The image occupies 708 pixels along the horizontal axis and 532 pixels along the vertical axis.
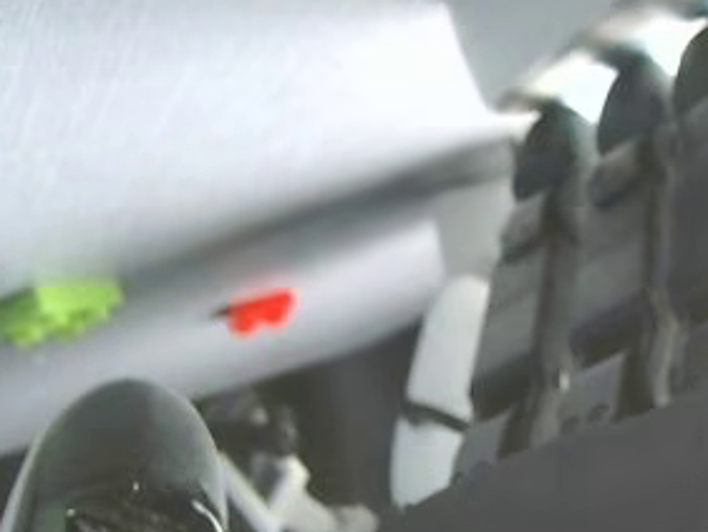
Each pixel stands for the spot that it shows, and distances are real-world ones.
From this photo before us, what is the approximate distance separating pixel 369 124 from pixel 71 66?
4.60 inches

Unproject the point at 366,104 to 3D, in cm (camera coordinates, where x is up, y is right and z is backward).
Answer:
(5.2, 0.5, -27.3)

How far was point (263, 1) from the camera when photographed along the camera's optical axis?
0.195 meters

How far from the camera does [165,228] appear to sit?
32.0 centimetres

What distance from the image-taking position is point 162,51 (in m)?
0.203

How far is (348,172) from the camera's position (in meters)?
0.335

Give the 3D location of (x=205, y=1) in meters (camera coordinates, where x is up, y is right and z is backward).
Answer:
(0.056, -0.030, -0.188)

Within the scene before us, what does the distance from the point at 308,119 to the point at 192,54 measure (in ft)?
0.219

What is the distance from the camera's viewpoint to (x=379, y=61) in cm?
24.7

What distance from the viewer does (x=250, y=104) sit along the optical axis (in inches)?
9.59

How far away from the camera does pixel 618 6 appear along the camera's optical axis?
0.557ft

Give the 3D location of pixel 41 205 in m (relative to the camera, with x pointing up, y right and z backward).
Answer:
(0.017, -0.086, -0.263)

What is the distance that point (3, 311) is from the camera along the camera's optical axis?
13.50 inches

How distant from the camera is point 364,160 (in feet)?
1.073
